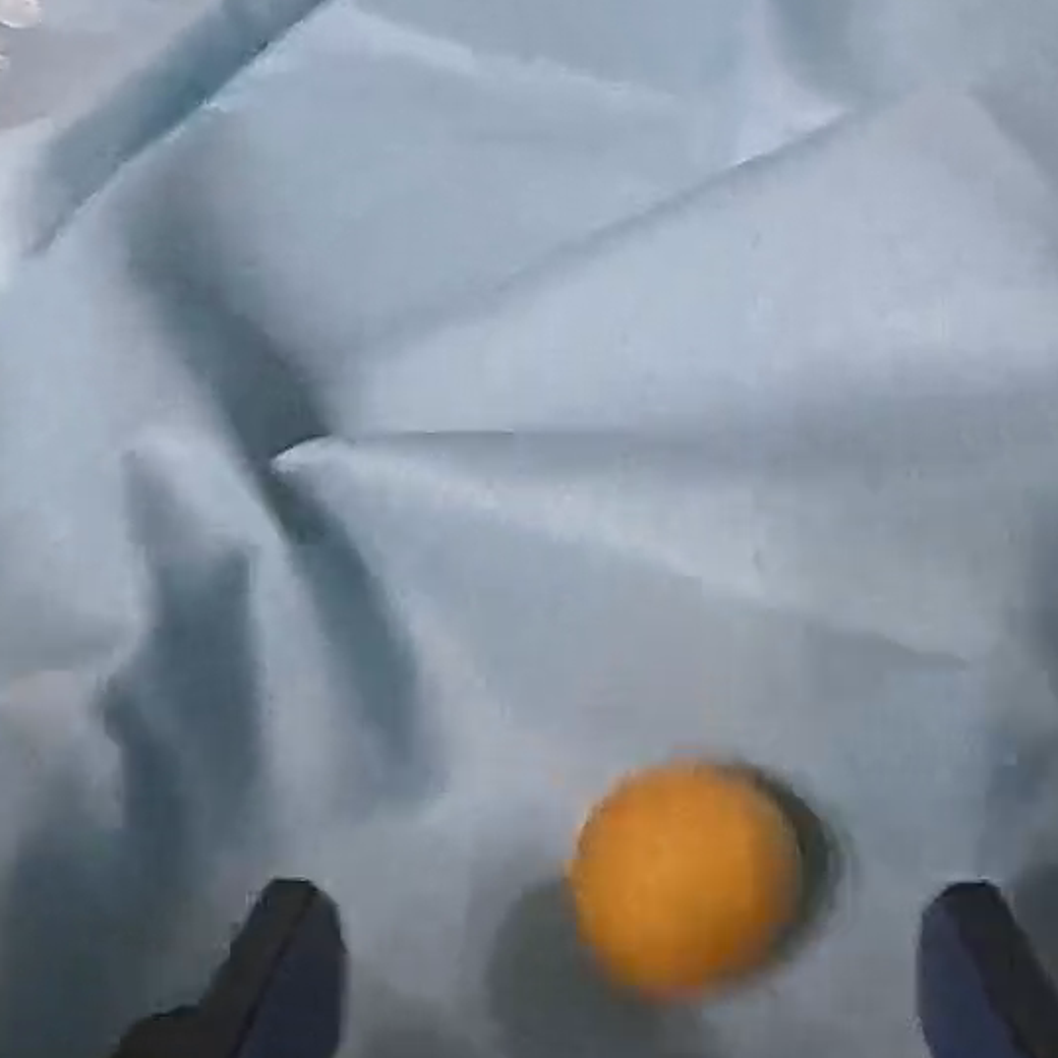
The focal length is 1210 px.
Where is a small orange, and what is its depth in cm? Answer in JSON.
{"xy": [689, 866], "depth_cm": 13.0}
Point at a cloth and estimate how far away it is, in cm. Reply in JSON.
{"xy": [1015, 174], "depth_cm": 16.6}
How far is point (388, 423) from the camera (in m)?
0.166
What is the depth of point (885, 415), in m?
0.147
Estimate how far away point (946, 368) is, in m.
0.150
